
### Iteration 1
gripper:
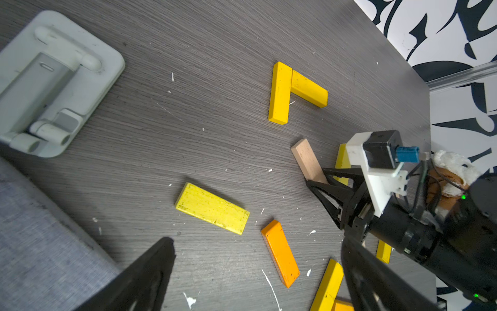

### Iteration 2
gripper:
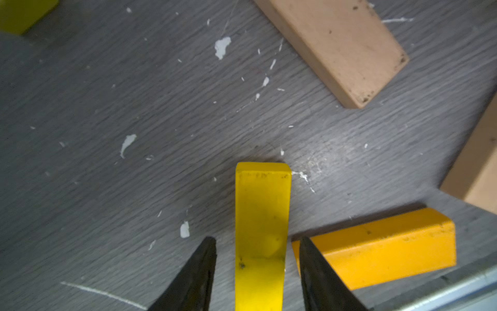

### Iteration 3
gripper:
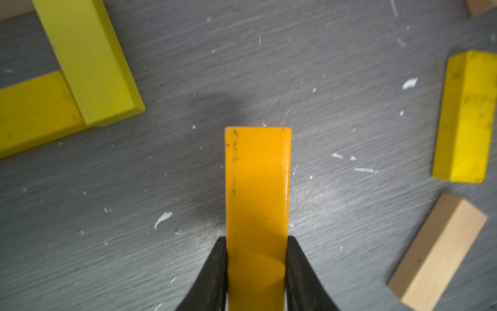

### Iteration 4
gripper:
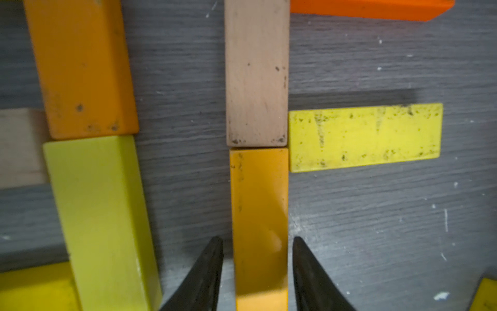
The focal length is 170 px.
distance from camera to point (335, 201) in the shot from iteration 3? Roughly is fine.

I'd say 138 mm.

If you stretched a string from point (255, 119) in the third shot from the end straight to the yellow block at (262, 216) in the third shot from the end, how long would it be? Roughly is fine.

Somewhere around 50 mm.

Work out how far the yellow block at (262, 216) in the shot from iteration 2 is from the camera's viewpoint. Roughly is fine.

The yellow block at (262, 216) in the shot from iteration 2 sits about 93 mm away.

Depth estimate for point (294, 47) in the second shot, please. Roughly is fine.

Roughly 88 mm.

